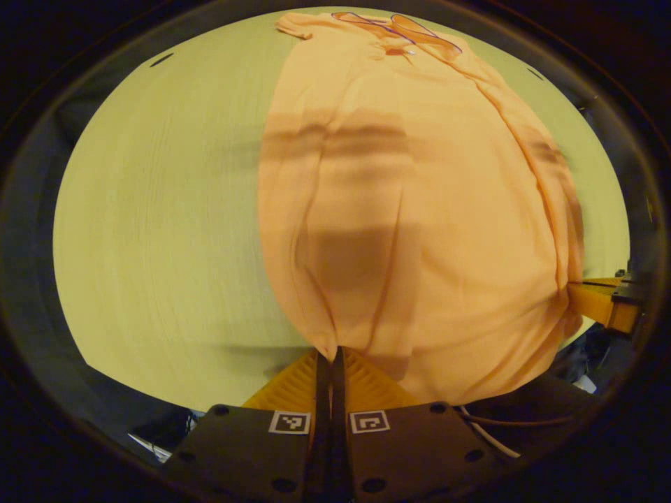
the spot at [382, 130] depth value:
135 mm.
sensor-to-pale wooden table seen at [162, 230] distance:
135 mm.
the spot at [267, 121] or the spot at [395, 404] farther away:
The spot at [267, 121].
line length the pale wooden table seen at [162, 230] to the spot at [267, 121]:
125 mm.
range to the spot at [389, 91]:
137 mm.
